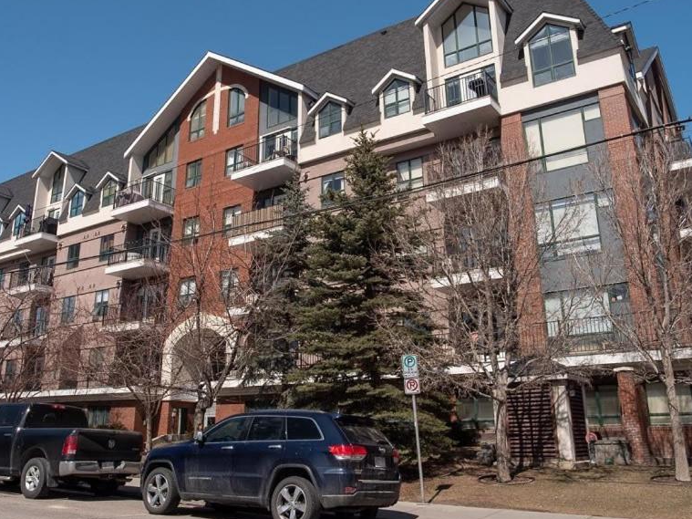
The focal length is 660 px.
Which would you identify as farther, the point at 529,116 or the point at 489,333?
the point at 529,116

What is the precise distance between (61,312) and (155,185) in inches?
326

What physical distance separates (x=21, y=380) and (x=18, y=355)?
689 centimetres

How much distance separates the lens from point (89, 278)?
37494 millimetres

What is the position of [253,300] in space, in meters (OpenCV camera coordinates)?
(-3.17, 1.39, 22.30)

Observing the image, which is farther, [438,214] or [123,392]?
[123,392]

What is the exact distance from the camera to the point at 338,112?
29.8m

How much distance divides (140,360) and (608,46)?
65.9 ft

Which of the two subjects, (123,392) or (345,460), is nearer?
(345,460)

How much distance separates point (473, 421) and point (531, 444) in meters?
2.79

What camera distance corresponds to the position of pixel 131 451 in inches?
563

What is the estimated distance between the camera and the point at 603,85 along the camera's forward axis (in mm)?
23156

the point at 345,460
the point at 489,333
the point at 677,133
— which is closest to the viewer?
the point at 345,460

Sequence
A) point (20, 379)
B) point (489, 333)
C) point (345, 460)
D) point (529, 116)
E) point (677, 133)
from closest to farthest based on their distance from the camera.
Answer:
point (345, 460) → point (489, 333) → point (677, 133) → point (529, 116) → point (20, 379)

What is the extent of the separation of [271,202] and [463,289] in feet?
49.0

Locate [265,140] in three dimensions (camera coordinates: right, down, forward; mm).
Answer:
(-3925, -5836, 31620)

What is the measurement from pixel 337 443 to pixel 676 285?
37.1 ft

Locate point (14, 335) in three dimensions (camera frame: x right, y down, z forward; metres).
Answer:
(-15.88, 3.62, 30.94)

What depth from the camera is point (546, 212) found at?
67.7 feet

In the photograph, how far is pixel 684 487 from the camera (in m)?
15.5

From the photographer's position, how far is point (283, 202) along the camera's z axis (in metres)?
25.1

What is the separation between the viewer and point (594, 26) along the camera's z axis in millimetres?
24423

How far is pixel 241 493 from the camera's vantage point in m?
10.7
